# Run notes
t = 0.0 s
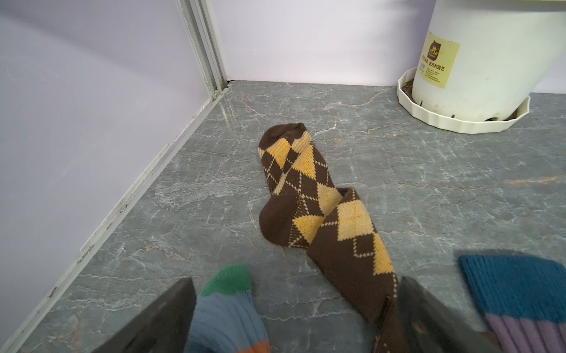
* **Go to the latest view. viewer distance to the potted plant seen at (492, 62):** 0.22 meters
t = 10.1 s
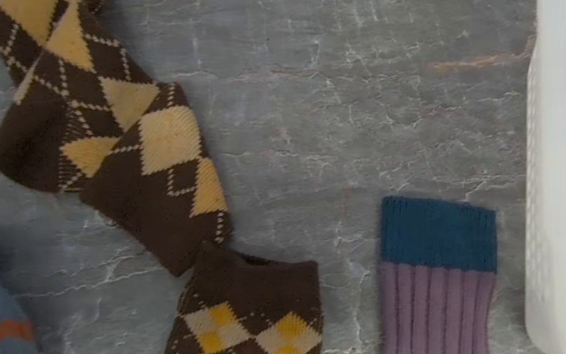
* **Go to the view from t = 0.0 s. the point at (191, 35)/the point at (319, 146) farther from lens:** The point at (191, 35)
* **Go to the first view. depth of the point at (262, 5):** 0.36 meters
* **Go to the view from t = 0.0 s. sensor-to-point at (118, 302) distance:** 0.18 meters
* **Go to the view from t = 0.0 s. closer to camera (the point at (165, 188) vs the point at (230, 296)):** The point at (230, 296)
